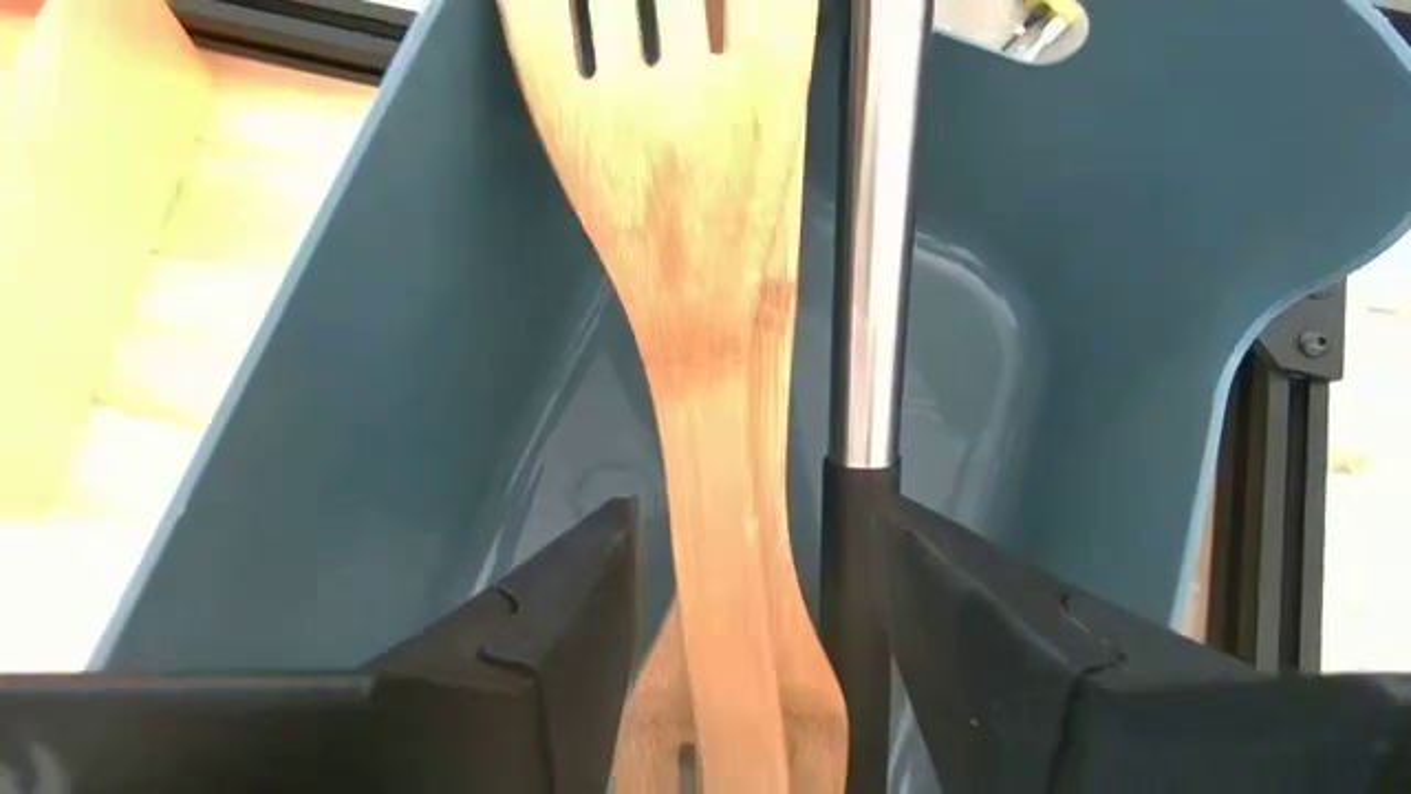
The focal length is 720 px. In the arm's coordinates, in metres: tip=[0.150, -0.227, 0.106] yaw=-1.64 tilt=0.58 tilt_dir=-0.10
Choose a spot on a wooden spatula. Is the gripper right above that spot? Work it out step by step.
Wooden spatula: pixel (664, 84)
Spot straight below the gripper: (746, 532)
Gap right in the picture ≈ -0.016 m
Gap up in the picture ≈ 0.074 m
Picture right, in the arm's axes = (cos(yaw), sin(yaw)) = (cos(-1.64), sin(-1.64)) = (-0.069, -0.998)
Picture up, in the arm's axes = (-sin(yaw), cos(yaw)) = (0.998, -0.069)
Move = gap right × picture right + gap up × picture up = -0.016 × (-0.069, -0.998) + 0.074 × (0.998, -0.069) = (0.075, 0.011) m
New position = tip + move = (0.150, -0.227) + (0.075, 0.011) = (0.225, -0.216) m
Length of the move = √(0.075² + 0.011²) = 0.076 m
Lined up (within 0.02 m)? 0.076 ≥ 0.02, so no
